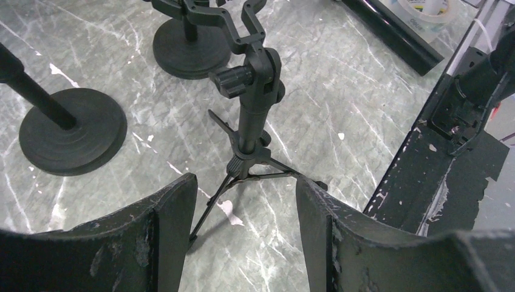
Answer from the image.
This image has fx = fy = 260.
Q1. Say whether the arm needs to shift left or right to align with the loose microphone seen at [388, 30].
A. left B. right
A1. B

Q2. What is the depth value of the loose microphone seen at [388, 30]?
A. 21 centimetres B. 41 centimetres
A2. B

